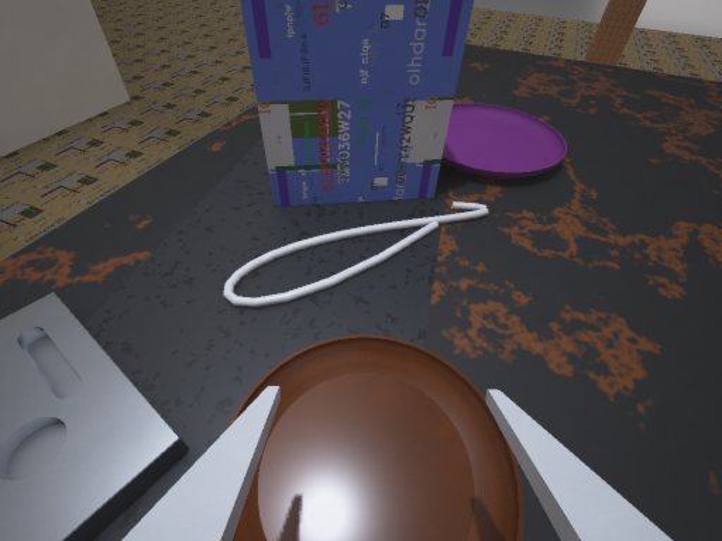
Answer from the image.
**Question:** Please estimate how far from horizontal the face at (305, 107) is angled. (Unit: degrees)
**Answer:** 90

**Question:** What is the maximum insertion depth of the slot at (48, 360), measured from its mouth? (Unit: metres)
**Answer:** 0.009

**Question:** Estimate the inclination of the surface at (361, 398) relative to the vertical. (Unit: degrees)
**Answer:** 90

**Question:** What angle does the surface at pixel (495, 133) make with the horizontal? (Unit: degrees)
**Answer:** 0

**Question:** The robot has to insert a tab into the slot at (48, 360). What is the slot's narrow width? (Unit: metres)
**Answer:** 0.013

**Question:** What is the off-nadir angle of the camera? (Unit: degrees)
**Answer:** 44

